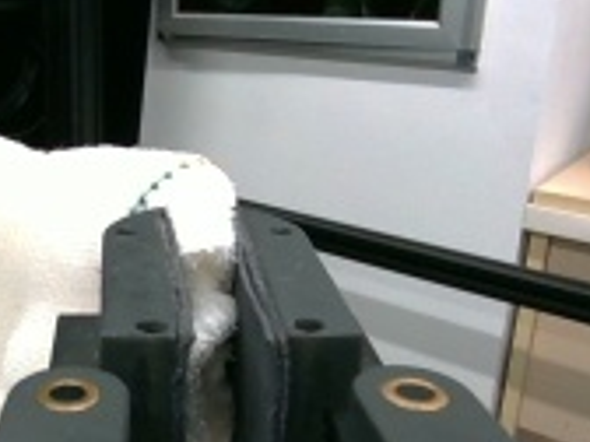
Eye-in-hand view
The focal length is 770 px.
How much farther the surface at (138, 96) is than the surface at (71, 173) from the camera: 1.25 metres.
The segment joining the surface at (71, 173) and the surface at (138, 96) has a length of 1.30 metres.
In this image, the surface at (170, 145) is behind the surface at (342, 43) by roughly 0.25 metres.
In this image, the depth of the surface at (100, 47) is roughly 1.29 metres.
The surface at (539, 198) is at a depth of 1.26 metres.
The surface at (300, 103) appears at a camera distance of 1.41 metres.
